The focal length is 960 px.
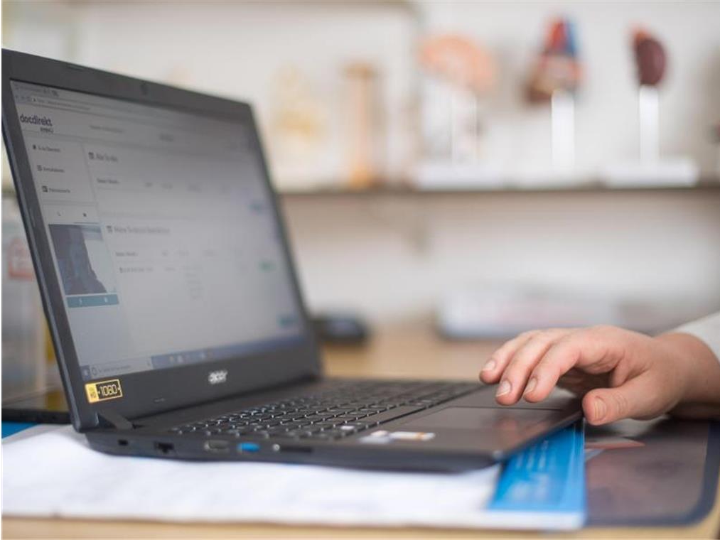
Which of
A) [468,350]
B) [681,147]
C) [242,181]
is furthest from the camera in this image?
[681,147]

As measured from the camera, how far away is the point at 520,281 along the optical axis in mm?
2097

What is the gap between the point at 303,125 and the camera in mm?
2071

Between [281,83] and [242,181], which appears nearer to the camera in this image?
[242,181]

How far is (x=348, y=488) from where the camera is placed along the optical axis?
552 mm

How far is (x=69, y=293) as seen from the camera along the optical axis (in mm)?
727

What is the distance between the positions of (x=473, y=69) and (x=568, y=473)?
1.44 metres

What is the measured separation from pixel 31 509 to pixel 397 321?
5.38ft

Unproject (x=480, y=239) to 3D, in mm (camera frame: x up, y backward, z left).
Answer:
(68, -2118, -267)

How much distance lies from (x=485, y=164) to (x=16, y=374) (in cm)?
125

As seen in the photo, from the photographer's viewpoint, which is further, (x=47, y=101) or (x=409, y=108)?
(x=409, y=108)

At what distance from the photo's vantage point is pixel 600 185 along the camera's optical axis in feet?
6.00

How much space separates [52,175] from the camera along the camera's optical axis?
0.75m

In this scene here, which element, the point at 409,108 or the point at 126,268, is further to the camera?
the point at 409,108

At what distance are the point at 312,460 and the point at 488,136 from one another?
5.16 feet

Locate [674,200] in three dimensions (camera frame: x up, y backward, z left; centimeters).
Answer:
(15, -202, -66)

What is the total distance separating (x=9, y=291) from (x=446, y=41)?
1.13 metres

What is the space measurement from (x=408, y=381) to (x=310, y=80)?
1.28m

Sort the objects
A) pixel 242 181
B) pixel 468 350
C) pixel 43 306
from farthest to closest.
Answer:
pixel 468 350
pixel 242 181
pixel 43 306

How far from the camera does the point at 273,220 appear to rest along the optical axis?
1.09 meters

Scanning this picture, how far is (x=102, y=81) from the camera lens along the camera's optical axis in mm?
853

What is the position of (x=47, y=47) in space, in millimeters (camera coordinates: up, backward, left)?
(478, -2054, 670)

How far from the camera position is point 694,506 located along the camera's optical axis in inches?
20.6
